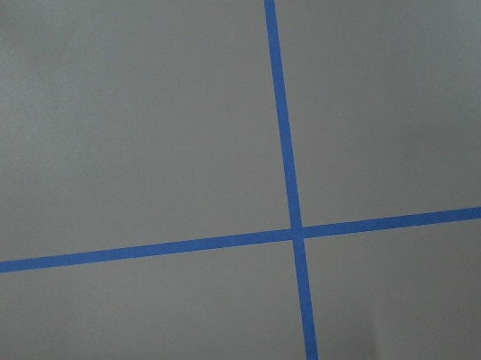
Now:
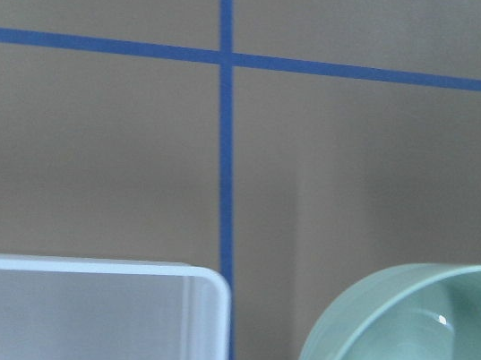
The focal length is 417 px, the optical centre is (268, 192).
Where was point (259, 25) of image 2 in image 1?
[321, 197]
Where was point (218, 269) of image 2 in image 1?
out of view
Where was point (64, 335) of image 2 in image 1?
out of view
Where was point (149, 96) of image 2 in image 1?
[238, 279]
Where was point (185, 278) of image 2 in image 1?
out of view
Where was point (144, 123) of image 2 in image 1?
[238, 302]
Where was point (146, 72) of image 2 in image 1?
[233, 259]
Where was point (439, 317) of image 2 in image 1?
out of view
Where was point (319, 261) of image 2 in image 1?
out of view
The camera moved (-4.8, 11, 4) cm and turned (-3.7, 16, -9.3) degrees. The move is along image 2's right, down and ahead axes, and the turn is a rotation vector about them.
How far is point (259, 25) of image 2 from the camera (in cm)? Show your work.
In image 1: (321, 197)
Lens distortion: small
With the camera's turn undone = (321, 197) rotated by (3.7, -16, 9.3) degrees = (205, 169)
Parallax in y = 169 − 25 = 144 px
Pixels from centre = 169 − 192 = -23 px
Depth = (focal length × move down − pixels from centre × move ahead) ÷ parallax = (417 × 11 − (-23) × 4) ÷ 144 = (4587 − (-92)) ÷ 144 = 4679 ÷ 144 = 32.5 cm
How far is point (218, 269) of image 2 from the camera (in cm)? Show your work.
In image 1: out of view, so can't triangulate
Estimated depth ≈ 31.0 cm
